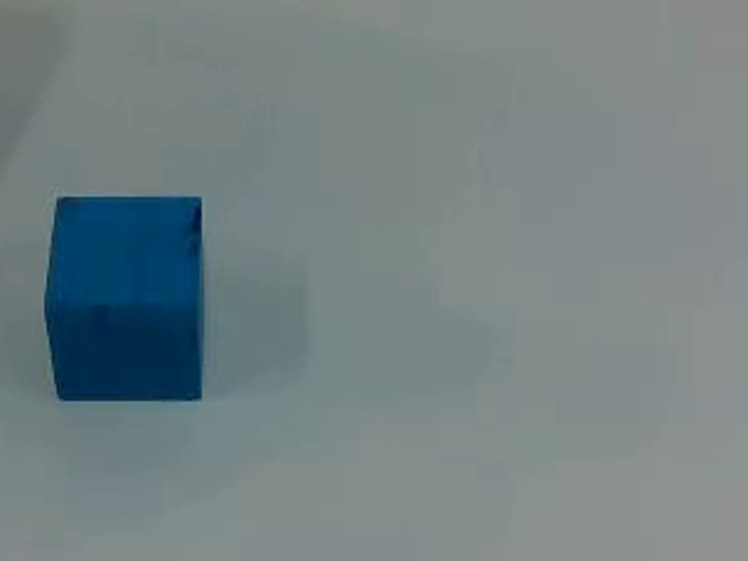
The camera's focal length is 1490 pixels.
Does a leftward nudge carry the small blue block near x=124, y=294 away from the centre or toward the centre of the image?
away from the centre
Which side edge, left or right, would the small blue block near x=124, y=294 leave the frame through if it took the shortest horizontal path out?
left
